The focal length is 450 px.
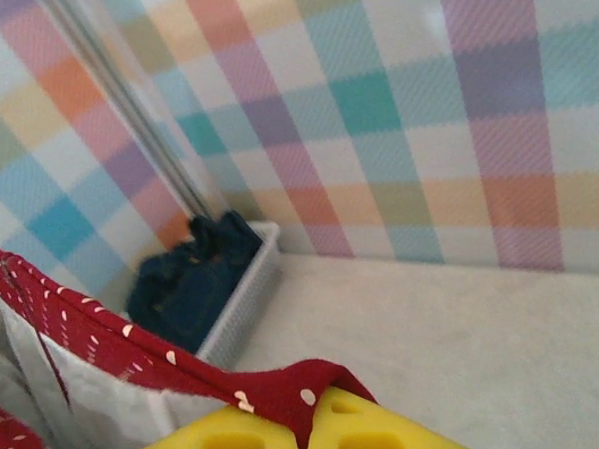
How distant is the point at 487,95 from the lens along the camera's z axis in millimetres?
530

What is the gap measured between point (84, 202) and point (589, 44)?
2.552ft

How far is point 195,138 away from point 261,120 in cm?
18.1

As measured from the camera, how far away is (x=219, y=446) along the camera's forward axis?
6.9 centimetres

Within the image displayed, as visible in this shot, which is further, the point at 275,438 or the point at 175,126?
the point at 175,126

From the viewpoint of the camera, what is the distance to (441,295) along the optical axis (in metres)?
0.691

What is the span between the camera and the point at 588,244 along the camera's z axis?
59.0 centimetres

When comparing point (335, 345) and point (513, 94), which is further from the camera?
point (335, 345)

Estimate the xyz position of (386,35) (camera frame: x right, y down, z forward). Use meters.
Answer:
(0.104, -0.226, 0.542)

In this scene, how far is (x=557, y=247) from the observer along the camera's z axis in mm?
617

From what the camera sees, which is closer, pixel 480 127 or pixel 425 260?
pixel 480 127

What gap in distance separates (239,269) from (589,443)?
57.2 cm

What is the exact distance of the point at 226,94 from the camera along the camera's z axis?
73.8 cm

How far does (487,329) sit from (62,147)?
0.745 m

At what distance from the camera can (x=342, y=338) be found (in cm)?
70.7

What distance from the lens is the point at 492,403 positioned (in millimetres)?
529

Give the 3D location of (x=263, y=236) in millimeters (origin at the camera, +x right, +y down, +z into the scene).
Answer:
(-70, 24, 874)

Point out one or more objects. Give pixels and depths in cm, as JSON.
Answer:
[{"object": "white basket", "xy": [246, 297], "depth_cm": 76.3}]
